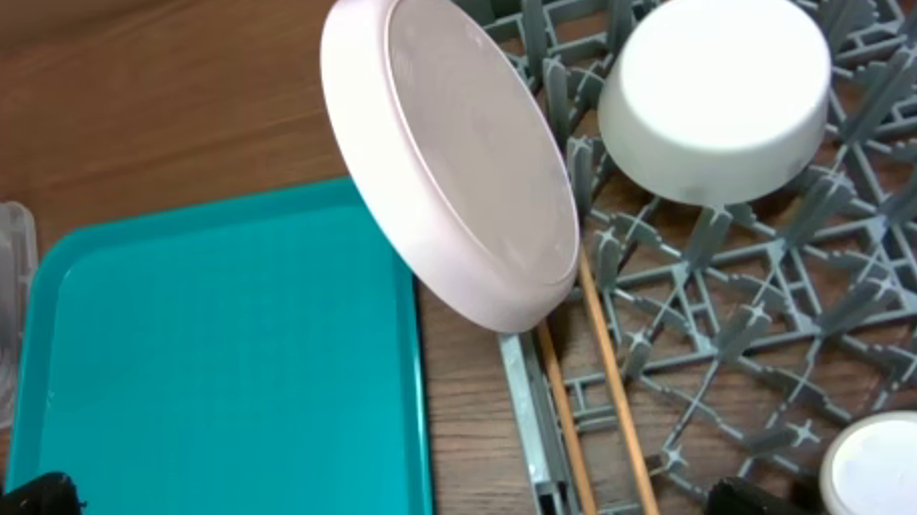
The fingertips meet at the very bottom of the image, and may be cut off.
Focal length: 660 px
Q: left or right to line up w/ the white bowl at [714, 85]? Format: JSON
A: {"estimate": "right"}
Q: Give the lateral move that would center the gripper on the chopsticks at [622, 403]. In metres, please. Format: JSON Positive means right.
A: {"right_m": 0.123}
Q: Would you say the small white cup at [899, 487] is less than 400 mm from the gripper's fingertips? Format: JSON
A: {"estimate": true}
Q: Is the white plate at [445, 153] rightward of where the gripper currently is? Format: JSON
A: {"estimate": true}
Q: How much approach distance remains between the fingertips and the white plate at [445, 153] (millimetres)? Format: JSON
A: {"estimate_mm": 195}
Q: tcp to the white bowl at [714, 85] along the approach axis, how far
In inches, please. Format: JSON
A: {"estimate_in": 10.5}
